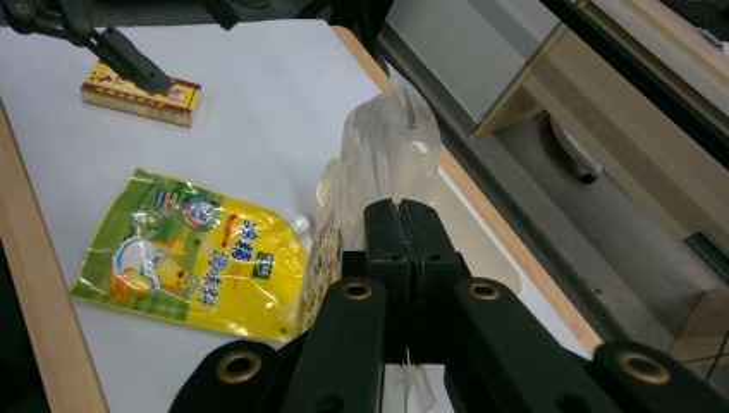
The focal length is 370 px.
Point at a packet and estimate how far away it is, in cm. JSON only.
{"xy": [196, 262], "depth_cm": 38.0}
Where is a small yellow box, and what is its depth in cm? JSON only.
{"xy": [107, 90], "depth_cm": 44.0}
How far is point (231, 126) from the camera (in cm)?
50.4
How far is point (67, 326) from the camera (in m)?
0.329
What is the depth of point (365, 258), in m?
0.088
